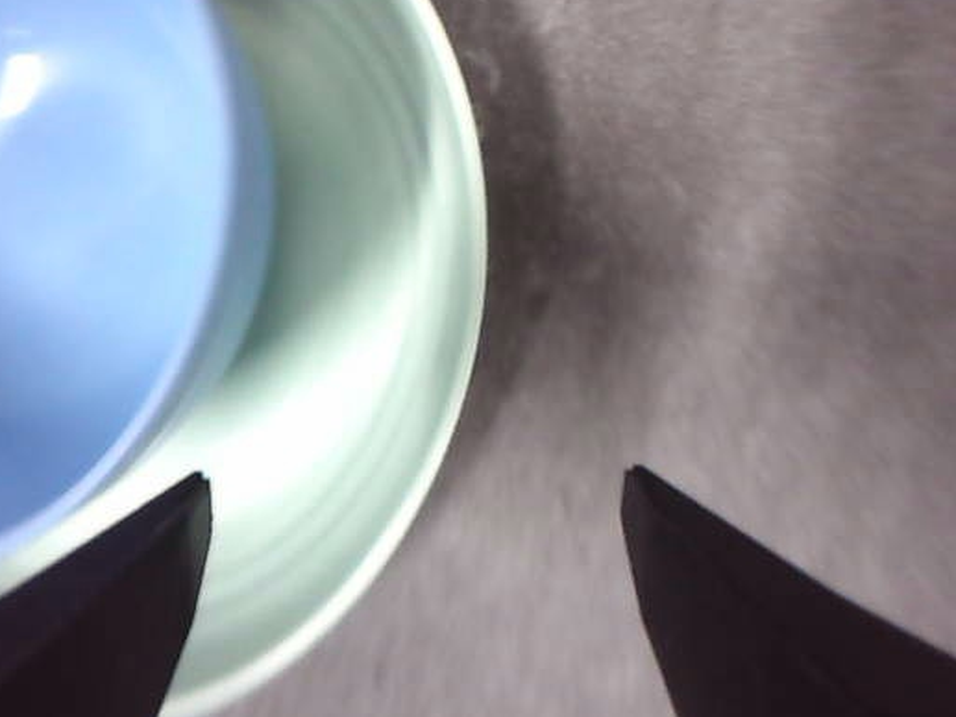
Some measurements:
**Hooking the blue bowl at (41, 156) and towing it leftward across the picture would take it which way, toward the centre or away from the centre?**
away from the centre

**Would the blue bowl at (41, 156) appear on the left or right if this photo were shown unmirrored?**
left

